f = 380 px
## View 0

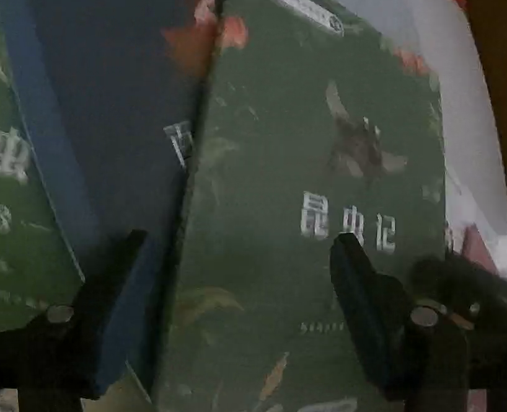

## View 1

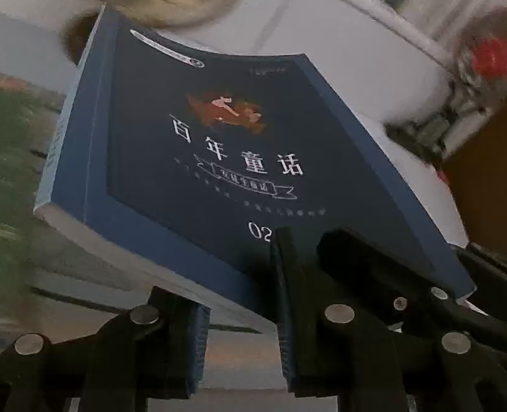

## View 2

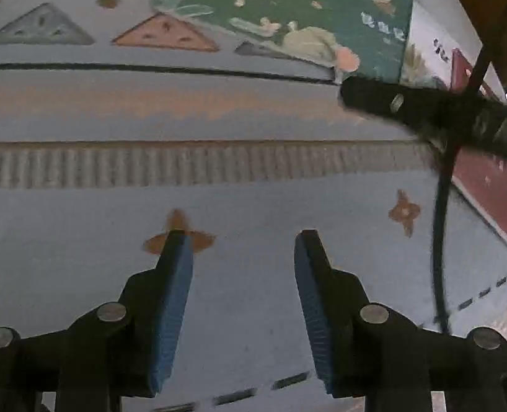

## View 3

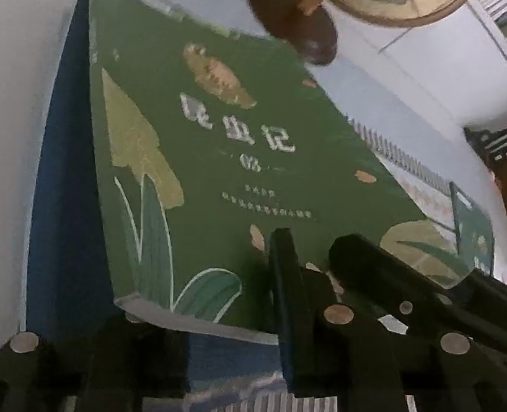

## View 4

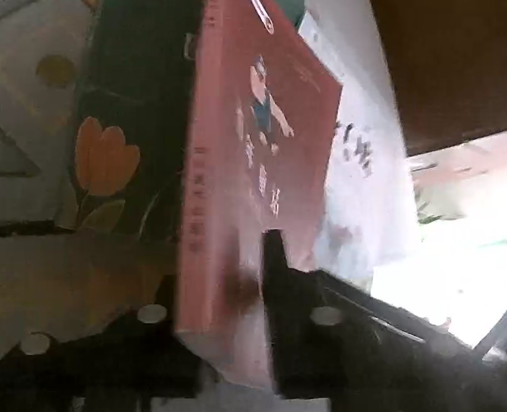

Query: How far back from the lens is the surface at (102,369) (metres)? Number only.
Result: 0.069
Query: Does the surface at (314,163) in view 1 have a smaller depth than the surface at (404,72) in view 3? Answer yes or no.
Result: Yes
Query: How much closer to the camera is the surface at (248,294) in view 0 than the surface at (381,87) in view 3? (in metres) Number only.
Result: 0.365
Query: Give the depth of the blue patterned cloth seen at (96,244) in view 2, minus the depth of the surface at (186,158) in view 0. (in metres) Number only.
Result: 0.072
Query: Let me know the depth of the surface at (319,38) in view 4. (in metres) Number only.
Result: 0.286
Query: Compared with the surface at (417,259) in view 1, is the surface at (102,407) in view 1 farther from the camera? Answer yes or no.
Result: No
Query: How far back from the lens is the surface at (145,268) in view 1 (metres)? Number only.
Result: 0.093
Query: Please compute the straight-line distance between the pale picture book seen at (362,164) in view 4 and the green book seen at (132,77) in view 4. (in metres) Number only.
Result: 0.214
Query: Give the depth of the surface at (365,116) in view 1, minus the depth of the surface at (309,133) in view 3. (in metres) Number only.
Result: 0.475
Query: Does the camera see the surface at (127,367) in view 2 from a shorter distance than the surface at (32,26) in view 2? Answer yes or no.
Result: Yes
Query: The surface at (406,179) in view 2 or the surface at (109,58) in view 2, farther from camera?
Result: surface at (406,179) in view 2
